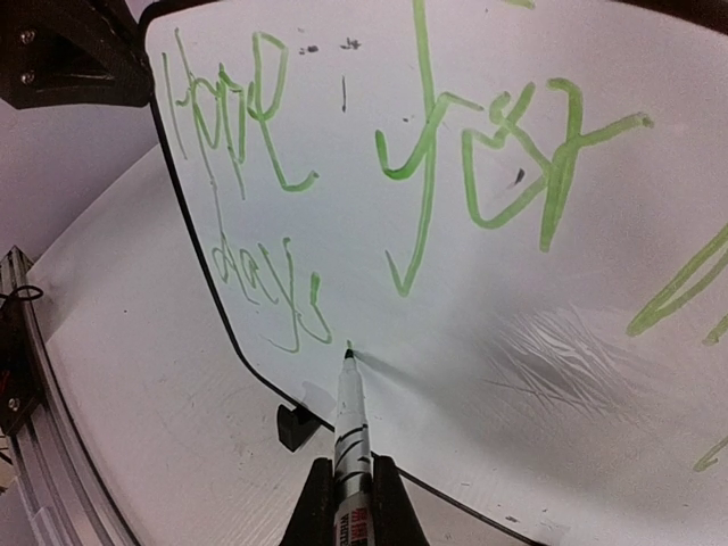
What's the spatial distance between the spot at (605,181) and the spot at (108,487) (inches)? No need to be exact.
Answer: 13 inches
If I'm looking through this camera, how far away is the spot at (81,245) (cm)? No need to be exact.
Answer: 42 centimeters
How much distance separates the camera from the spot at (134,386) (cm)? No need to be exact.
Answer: 28 centimeters
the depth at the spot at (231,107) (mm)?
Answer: 111 millimeters
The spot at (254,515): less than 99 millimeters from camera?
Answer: no
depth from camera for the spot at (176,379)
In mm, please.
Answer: 273 millimeters
